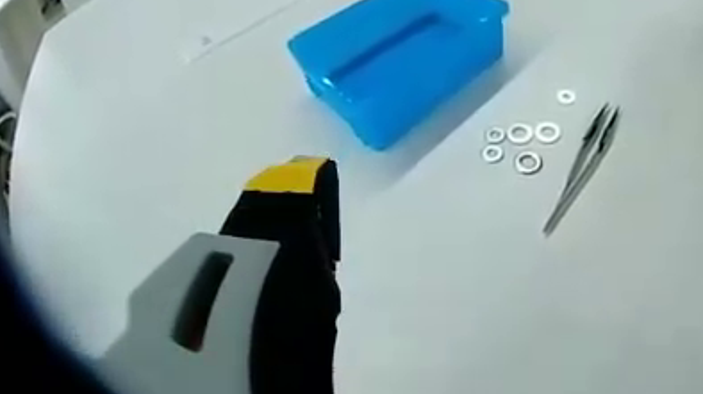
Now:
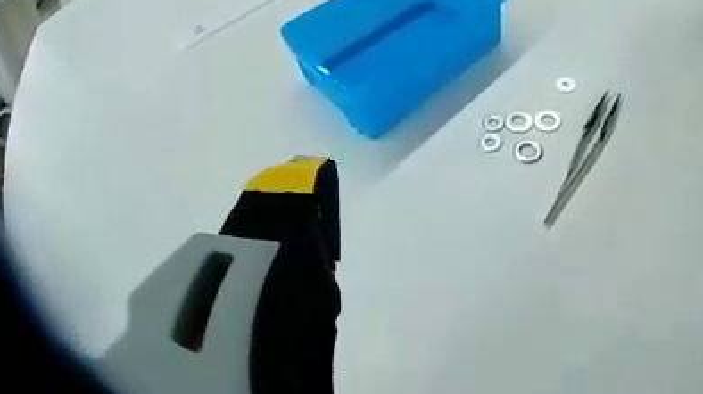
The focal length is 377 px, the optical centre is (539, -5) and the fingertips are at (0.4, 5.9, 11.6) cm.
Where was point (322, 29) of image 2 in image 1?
[327, 42]
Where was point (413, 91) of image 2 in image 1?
[417, 104]
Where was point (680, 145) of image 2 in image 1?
[681, 156]
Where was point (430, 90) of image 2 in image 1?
[435, 102]
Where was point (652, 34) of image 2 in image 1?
[654, 46]
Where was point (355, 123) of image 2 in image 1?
[361, 135]
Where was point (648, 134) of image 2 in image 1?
[649, 144]
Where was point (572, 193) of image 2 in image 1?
[571, 203]
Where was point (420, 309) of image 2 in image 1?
[422, 313]
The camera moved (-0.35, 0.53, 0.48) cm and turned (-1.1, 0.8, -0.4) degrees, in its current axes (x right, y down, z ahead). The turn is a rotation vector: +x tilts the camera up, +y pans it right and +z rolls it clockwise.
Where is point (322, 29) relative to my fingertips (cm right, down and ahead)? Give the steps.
In image 1: (327, 42)
Lens distortion: too large to triangulate
Depth by eye ≈ 29.3 cm
Right of the camera ≈ -19.2 cm
Down from the camera ≈ 3.0 cm
Offset = (right, down, depth) − fingertips = (-19.2, 3.0, 29.3) − (0.4, 5.9, 11.6) = (-19.6, -2.9, 17.7) cm
Between the fingers? no
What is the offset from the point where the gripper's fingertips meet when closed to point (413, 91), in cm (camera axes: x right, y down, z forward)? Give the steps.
In image 1: (417, 104)
Lens distortion: small
Corrected for the turn = (417, 104) rotated by (1.1, -0.8, 0.4) degrees = (411, 96)
Parallax in y = 96 − 91 = 5 px, too small to triangulate
Depth by eye ≈ 25.9 cm
Right of the camera ≈ -9.2 cm
Down from the camera ≈ 7.0 cm
Offset = (right, down, depth) − fingertips = (-9.2, 7.0, 25.9) − (0.4, 5.9, 11.6) = (-9.6, 1.1, 14.3) cm
Between the fingers? no
